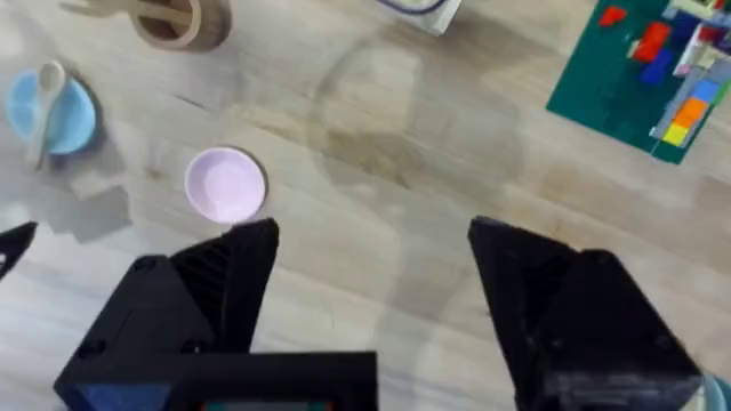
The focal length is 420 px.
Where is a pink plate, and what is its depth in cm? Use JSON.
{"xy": [226, 182], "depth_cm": 42.5}
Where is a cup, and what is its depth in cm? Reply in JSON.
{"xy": [183, 21], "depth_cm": 35.6}
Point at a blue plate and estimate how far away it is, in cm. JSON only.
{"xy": [57, 112], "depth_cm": 39.8}
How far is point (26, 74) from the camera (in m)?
0.382
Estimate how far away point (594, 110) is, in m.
0.422
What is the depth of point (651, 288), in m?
0.485
